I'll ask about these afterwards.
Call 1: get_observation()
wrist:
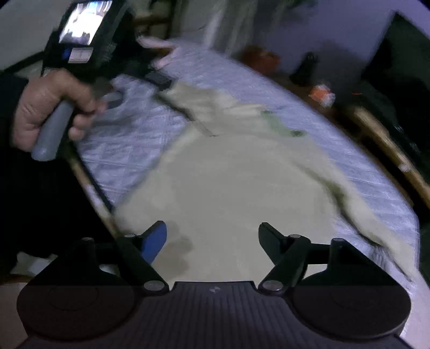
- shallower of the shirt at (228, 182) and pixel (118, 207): pixel (118, 207)
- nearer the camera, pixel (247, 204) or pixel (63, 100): pixel (63, 100)
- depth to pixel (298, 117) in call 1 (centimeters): 52.2
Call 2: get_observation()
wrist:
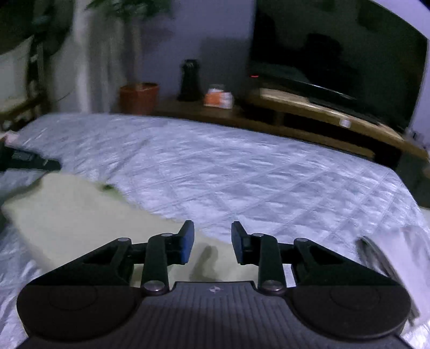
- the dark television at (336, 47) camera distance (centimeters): 69.5
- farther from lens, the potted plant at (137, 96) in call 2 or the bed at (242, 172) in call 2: potted plant
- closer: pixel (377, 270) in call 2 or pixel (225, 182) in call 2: pixel (377, 270) in call 2
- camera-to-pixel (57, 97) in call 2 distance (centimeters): 96.3
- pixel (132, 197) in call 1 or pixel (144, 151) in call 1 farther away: pixel (144, 151) in call 1
